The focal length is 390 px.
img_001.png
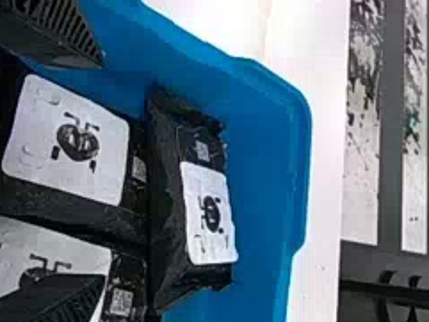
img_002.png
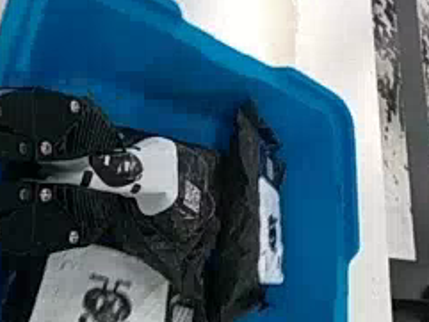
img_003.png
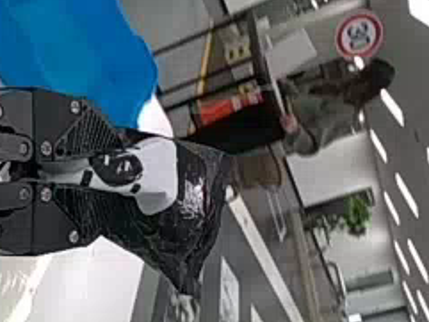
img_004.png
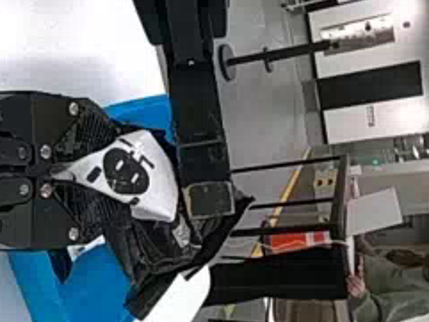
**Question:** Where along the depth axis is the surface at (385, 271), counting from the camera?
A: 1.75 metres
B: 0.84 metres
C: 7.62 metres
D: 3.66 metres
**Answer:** A

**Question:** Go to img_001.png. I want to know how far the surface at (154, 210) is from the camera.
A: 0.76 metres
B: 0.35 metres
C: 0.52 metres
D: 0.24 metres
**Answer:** D

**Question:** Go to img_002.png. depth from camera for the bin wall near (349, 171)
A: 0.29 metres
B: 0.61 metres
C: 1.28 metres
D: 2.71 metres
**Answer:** A

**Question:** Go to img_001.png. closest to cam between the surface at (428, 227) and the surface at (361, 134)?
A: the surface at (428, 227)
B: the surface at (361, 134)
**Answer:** B

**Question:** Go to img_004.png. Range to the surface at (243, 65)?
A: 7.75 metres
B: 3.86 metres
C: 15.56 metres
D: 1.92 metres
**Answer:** B

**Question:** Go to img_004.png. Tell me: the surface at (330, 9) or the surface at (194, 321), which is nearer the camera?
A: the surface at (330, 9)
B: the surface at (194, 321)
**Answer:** B

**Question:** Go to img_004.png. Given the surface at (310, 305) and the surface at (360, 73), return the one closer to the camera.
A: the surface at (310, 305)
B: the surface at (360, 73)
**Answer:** A

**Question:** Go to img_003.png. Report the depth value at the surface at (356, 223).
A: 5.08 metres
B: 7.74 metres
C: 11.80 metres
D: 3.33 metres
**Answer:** B

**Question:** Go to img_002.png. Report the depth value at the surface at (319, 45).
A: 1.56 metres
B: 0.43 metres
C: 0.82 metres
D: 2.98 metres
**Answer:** B

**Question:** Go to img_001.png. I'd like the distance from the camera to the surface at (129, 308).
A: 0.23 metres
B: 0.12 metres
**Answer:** A

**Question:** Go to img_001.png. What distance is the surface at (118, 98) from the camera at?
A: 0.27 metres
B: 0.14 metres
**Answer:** A

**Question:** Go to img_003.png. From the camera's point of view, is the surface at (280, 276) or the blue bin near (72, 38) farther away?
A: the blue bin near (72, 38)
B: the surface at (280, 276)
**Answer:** B

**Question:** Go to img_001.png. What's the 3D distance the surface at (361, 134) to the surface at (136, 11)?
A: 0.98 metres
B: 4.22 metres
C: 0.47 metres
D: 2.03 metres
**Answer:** D

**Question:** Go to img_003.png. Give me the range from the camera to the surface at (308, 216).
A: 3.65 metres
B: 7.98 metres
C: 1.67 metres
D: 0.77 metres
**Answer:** B

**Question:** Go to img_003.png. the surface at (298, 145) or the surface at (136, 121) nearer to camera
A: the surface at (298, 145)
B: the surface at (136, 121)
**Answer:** B

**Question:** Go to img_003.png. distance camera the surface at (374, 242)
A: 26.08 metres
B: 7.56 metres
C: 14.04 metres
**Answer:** B

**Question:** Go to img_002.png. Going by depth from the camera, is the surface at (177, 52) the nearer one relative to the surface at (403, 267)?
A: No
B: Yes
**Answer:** B

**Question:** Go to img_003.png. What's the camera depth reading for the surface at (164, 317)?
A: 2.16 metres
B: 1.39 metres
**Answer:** A

